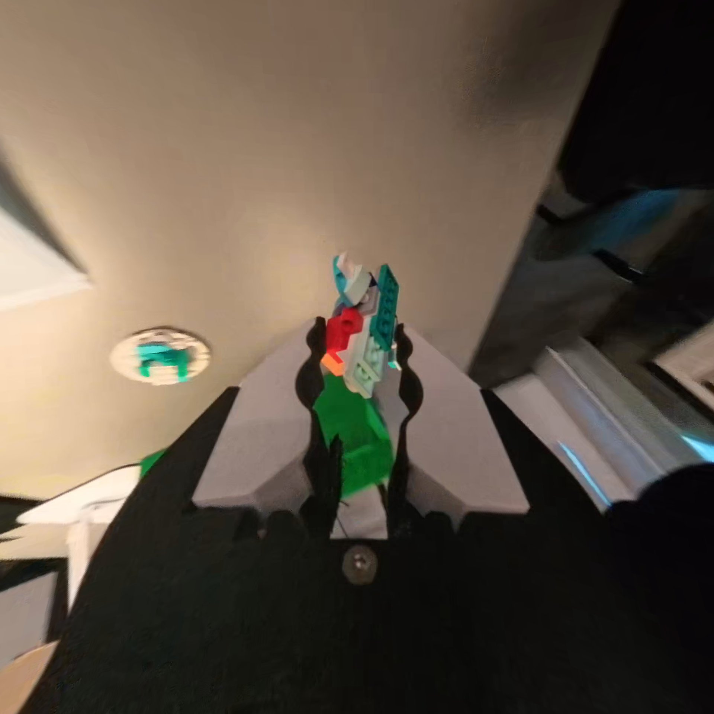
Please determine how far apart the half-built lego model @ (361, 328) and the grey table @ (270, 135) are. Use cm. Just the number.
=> 12
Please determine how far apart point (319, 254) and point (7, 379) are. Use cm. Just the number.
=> 24
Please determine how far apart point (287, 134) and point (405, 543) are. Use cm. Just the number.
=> 19
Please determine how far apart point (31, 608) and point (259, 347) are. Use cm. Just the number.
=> 210
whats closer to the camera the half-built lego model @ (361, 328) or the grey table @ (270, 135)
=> half-built lego model
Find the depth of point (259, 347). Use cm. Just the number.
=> 28
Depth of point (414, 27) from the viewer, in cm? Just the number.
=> 14
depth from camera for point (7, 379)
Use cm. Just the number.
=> 21
